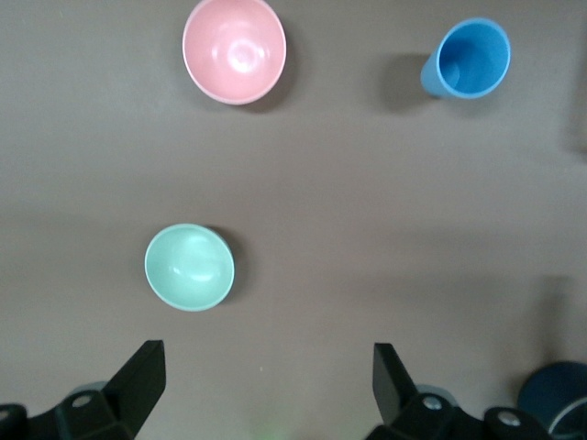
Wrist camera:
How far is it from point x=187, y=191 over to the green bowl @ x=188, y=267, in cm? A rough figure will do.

Around 12 cm.

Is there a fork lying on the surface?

No, there isn't.

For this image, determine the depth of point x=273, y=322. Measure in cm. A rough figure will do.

Around 60 cm.

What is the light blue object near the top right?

It is a plain light blue cup.

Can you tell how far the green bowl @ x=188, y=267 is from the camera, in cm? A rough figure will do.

Around 58 cm.

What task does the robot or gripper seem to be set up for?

Probably picking up or arranging dishes.

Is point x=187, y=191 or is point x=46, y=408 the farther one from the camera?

Point x=46, y=408.

